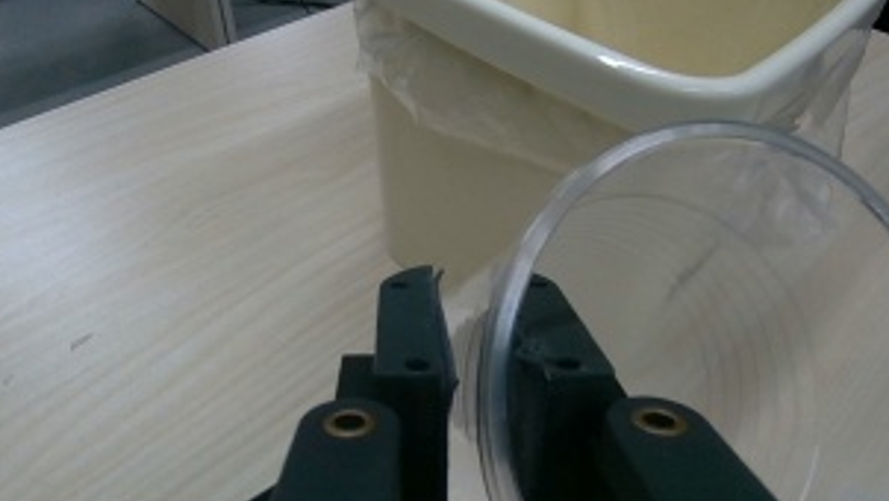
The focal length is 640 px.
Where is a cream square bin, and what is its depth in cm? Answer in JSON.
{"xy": [554, 36], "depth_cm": 18.3}
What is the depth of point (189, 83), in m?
0.452
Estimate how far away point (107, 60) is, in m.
1.806
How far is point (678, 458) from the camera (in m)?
0.064
